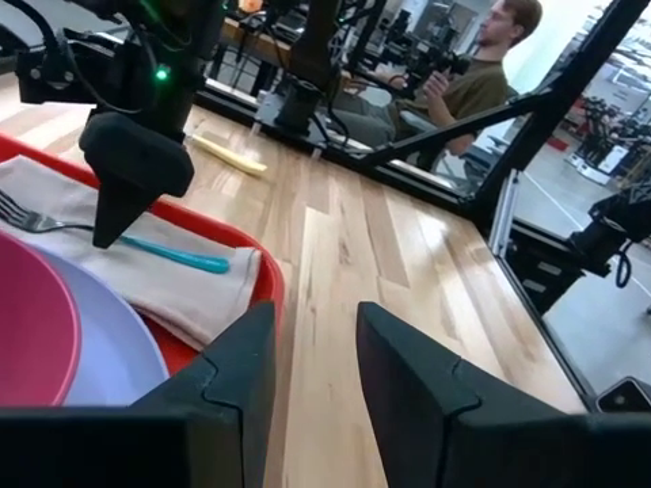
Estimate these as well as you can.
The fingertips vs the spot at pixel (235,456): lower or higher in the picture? Higher.
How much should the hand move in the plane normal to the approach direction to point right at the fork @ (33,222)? Left by 203 mm, down by 42 mm.
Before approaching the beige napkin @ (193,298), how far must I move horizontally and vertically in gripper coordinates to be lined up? Left by 76 mm, down by 91 mm.
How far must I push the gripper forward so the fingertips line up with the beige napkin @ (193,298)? 195 mm.
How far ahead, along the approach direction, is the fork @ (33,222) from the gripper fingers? 226 mm.
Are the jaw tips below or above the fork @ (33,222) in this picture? Below.
